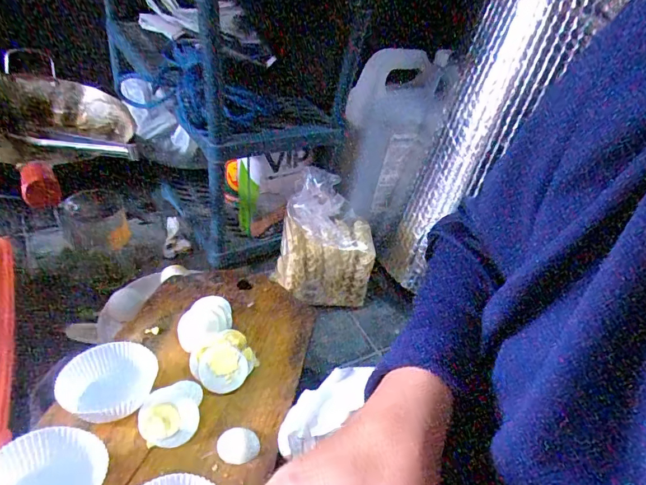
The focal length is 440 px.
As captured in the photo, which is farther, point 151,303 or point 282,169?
point 282,169

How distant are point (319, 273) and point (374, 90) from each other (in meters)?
0.28

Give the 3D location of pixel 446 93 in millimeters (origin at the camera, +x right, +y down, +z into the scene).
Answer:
(167, -201, 590)

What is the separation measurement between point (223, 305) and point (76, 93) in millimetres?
656

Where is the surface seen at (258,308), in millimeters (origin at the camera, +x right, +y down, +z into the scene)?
(-70, 72, 475)

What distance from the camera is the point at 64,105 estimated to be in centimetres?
87.5

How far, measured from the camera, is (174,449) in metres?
0.32

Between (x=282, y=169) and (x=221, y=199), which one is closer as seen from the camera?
(x=282, y=169)

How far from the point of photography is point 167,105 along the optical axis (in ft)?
2.09

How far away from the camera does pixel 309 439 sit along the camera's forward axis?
34.3cm

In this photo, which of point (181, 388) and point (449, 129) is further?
point (449, 129)

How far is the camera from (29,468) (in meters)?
0.27

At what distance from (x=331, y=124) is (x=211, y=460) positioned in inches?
18.66

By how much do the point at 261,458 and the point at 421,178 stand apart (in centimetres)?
43.2

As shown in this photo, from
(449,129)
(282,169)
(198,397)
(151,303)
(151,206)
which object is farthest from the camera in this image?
(151,206)

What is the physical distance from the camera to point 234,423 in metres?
0.35

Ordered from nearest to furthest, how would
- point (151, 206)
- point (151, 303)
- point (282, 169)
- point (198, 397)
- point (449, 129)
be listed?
point (198, 397)
point (151, 303)
point (449, 129)
point (282, 169)
point (151, 206)

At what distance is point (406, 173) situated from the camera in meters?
0.70

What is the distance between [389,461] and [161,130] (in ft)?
2.18

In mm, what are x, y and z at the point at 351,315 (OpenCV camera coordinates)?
(44, 110, 660)

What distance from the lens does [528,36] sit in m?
0.49

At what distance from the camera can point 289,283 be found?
2.041ft

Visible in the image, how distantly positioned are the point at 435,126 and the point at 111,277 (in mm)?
516
